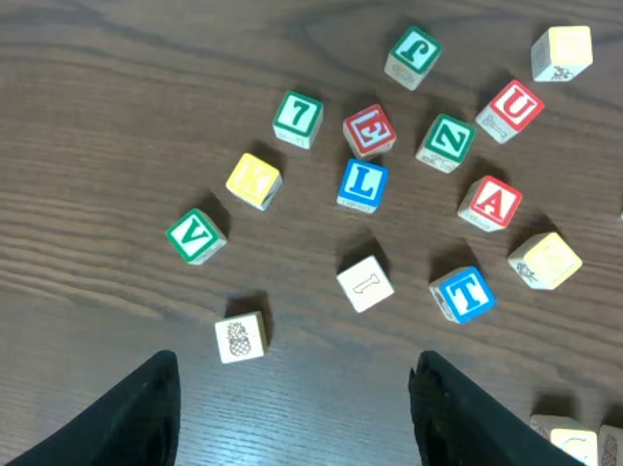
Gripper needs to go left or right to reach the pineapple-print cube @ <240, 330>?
left
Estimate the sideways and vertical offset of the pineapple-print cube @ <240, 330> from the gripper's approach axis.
3.5 cm to the left; 13.6 cm down
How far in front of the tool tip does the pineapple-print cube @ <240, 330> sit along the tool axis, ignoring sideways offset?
17.7 cm
